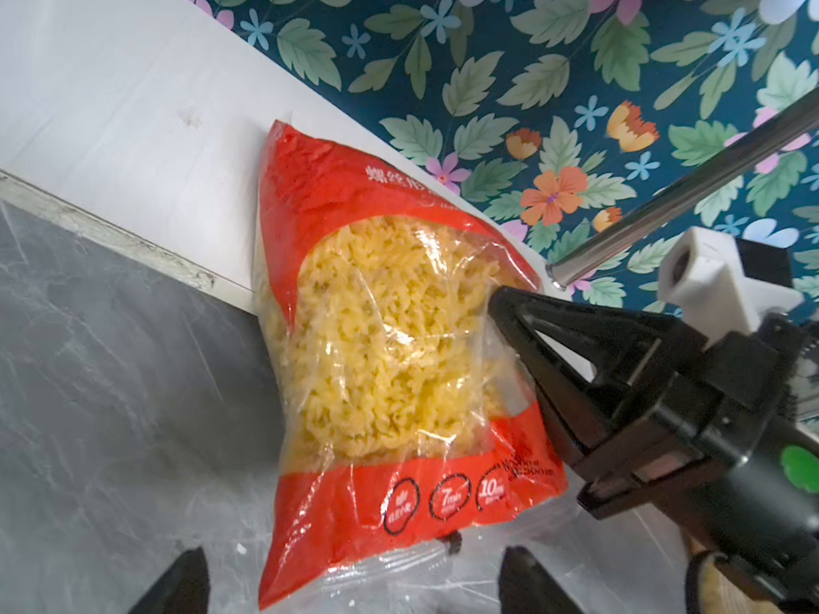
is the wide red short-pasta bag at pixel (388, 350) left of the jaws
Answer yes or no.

No

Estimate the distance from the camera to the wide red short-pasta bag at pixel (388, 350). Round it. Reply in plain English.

Estimated at 19 centimeters.

